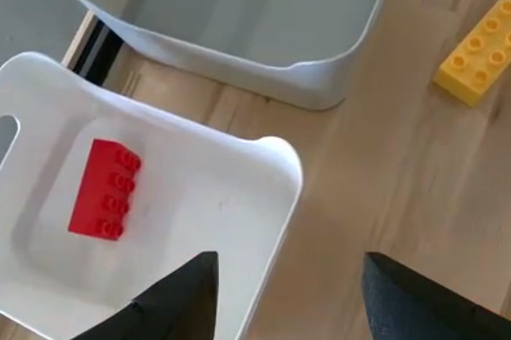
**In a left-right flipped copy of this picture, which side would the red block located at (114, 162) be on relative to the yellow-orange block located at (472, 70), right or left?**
Right.

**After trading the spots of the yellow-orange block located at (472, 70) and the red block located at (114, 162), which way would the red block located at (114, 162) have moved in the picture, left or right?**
Right.

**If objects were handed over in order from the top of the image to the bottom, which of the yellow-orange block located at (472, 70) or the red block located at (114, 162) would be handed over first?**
The yellow-orange block.

